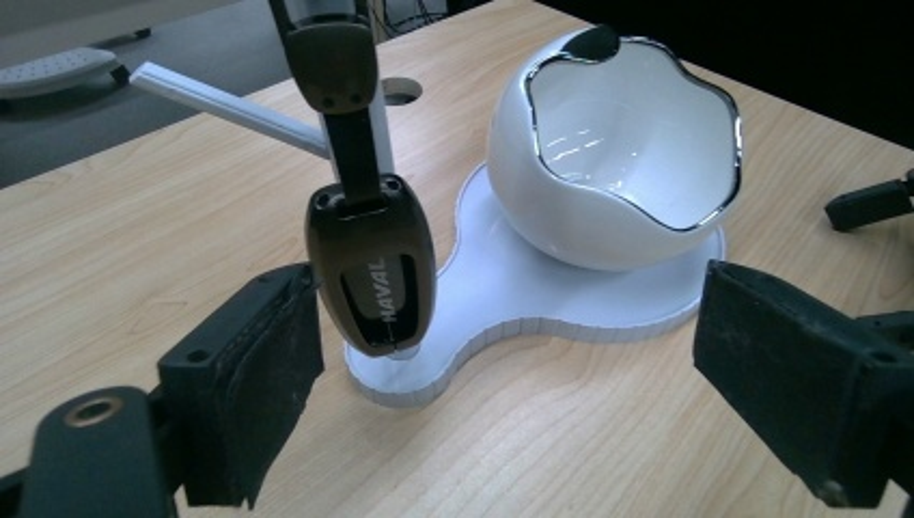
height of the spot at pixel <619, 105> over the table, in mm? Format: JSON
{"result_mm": 66}
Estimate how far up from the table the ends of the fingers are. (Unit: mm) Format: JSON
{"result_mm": 132}
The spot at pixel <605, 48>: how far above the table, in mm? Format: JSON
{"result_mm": 116}
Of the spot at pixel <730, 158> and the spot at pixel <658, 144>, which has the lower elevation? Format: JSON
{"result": "spot at pixel <658, 144>"}
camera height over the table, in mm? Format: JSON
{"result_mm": 223}
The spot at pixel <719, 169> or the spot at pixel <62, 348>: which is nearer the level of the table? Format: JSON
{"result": "spot at pixel <62, 348>"}
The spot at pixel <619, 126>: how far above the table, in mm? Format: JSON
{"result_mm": 54}
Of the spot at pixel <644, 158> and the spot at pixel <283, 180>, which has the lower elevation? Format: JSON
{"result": "spot at pixel <283, 180>"}
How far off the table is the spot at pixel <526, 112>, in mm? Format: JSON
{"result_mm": 104}
